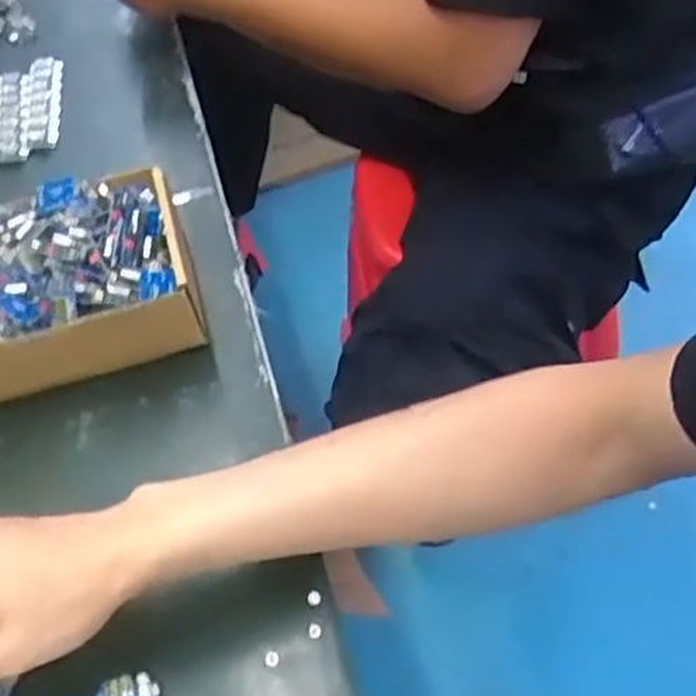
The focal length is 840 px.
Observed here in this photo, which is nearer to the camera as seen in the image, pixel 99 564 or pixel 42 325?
pixel 99 564

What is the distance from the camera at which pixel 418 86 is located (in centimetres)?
73.3

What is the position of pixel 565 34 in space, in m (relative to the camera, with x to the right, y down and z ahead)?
(0.178, -0.257, 0.708)

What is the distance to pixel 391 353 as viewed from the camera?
2.378 feet

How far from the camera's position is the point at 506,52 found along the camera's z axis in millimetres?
694

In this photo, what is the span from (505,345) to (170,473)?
0.33 meters

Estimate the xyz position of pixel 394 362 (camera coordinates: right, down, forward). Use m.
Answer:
(0.039, 0.012, 0.718)

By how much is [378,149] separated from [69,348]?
0.68 meters

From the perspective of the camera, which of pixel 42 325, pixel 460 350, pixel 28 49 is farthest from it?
pixel 28 49

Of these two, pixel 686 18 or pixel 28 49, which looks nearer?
pixel 686 18

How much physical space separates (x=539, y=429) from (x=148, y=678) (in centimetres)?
21.7

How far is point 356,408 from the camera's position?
71.9 centimetres

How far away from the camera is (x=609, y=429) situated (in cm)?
38.5

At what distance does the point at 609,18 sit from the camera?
2.329 feet

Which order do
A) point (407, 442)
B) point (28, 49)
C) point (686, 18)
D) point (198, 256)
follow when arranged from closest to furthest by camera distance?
1. point (407, 442)
2. point (198, 256)
3. point (686, 18)
4. point (28, 49)

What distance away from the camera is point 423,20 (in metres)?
0.68

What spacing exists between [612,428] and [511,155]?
0.44 metres

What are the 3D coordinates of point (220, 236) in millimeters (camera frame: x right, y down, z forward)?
(-94, -81, 615)

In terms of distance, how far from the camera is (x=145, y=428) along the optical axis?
503mm

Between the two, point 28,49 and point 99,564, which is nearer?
point 99,564

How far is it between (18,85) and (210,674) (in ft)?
2.04

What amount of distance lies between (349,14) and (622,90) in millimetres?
251

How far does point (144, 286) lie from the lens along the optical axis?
1.701 ft
